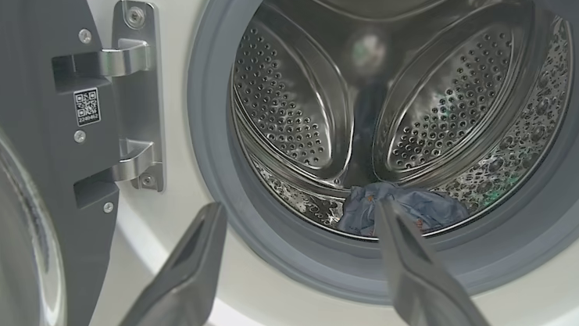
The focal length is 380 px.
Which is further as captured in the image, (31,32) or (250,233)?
(250,233)

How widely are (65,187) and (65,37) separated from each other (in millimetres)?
75

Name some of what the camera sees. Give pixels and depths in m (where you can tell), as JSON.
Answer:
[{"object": "grey gasket", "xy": [207, 106], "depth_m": 0.237}, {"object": "steel drum", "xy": [442, 90]}, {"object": "blue garment", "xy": [417, 209]}]

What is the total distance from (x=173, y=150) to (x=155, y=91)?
0.04 meters

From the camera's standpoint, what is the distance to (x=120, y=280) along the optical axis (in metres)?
0.29

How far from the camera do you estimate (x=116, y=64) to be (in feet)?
0.67

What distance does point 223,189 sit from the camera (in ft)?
0.88

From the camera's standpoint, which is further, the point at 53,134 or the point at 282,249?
the point at 282,249

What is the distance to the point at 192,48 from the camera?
0.22m

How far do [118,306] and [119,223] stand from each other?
79 mm

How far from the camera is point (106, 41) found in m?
0.22

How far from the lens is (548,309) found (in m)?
0.30

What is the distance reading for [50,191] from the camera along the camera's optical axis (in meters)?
0.19

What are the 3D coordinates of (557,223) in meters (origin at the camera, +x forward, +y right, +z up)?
(0.265, 0.187, -0.043)

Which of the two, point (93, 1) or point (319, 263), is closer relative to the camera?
point (93, 1)

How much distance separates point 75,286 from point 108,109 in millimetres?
103

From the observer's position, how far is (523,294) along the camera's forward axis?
295mm

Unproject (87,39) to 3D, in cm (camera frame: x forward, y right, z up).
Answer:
(18.0, -9.6, 5.9)
